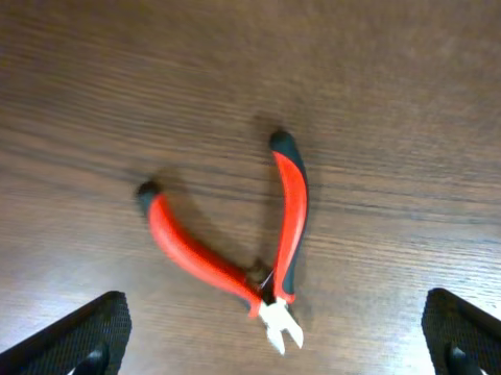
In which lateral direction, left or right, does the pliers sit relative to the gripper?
left

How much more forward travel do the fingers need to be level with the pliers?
59 millimeters

